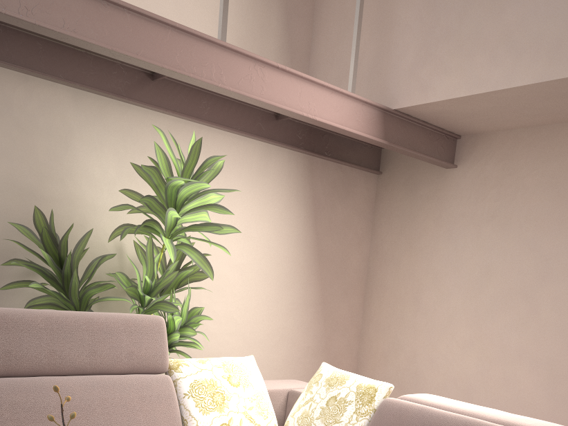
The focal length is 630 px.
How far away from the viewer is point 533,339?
373cm

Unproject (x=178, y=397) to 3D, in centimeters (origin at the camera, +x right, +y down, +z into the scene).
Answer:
(-48, 81, 273)

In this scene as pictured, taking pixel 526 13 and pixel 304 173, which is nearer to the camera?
pixel 526 13

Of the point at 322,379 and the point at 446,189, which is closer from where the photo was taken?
the point at 322,379

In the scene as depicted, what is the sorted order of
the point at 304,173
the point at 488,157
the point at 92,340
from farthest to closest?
the point at 304,173 > the point at 488,157 > the point at 92,340

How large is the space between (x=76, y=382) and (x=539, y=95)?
8.86ft

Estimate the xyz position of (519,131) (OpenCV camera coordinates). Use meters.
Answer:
(1.47, -0.50, 4.10)

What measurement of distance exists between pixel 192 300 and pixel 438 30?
6.89 feet

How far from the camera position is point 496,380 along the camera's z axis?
12.7 ft

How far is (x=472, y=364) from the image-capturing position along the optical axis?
4033 millimetres

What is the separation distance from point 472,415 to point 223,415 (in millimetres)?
1097

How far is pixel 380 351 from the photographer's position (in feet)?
15.4

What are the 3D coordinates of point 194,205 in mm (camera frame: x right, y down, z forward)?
(-450, -31, 3345)

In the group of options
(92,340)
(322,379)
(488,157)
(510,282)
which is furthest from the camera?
(488,157)

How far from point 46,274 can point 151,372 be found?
730 mm

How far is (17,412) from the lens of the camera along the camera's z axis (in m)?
2.27

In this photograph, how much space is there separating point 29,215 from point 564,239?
2.97 meters

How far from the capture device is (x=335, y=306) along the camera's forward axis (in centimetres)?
472

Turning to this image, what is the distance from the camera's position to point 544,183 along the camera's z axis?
3.90 m

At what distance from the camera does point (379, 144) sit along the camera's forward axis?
4021mm

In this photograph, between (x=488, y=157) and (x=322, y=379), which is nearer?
(x=322, y=379)

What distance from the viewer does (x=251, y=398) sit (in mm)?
2865

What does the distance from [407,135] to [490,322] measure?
130 cm
